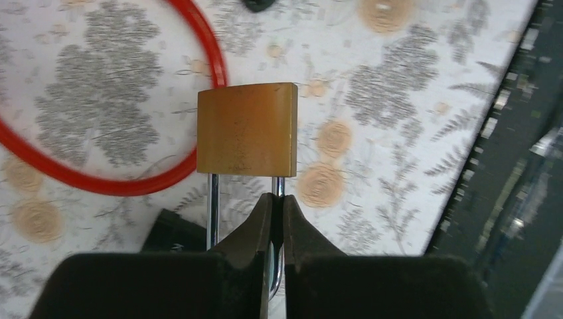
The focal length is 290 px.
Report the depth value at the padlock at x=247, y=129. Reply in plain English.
Depth: 13.8 cm.

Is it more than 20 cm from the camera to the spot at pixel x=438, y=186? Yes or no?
Yes.

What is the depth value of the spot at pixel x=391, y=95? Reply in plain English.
Looks like 22.4 cm.

